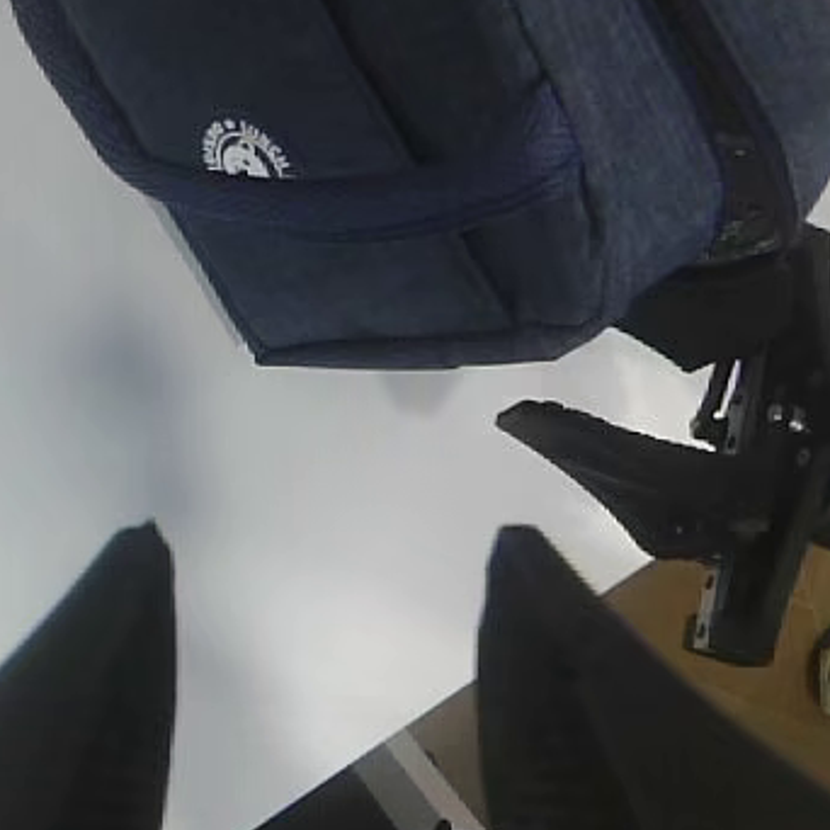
**Question:** how far to strafe and how far to raise or lower to aim at the bag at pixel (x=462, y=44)
**Answer:** right: 2.8 centimetres, up: 3.6 centimetres

**Question:** How far forward along the gripper's axis does the bag sit relative to the gripper's fingertips?
**Answer:** 15.3 centimetres

